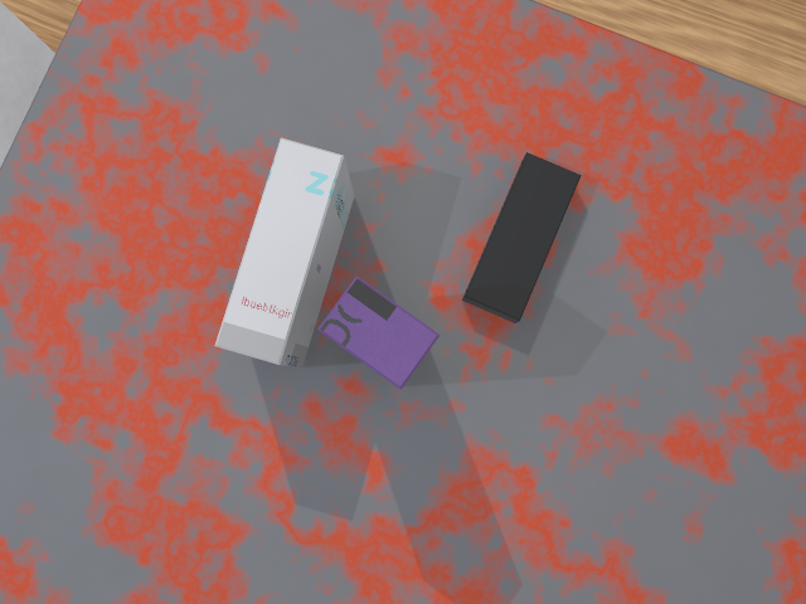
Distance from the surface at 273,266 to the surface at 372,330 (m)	0.055 metres
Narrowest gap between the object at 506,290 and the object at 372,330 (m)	0.026 metres
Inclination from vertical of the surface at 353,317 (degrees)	90°
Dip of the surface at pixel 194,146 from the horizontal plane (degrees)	0°
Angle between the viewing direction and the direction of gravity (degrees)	6°
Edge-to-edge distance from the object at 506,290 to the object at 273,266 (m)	0.060 metres
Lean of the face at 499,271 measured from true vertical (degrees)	90°
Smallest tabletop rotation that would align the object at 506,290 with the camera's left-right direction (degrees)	66°
